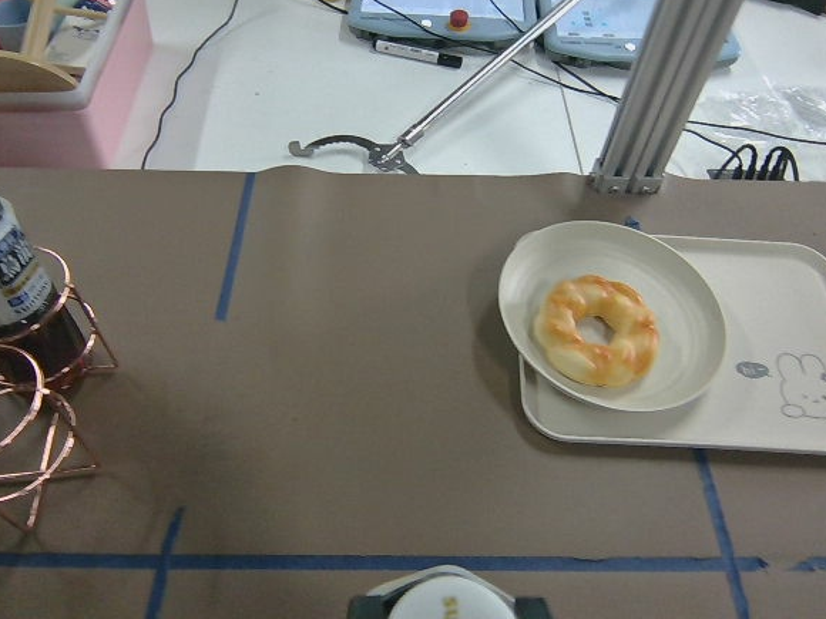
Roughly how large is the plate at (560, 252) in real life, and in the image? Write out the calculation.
Physical size ≈ 19.4 cm
Opposite edges: (503, 270), (719, 362)
Size in pixels = √((719 - 503)² + (362 - 270)²) = 235 px
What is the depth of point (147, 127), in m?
0.906
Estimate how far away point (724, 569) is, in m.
0.467
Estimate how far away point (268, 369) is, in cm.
55.8
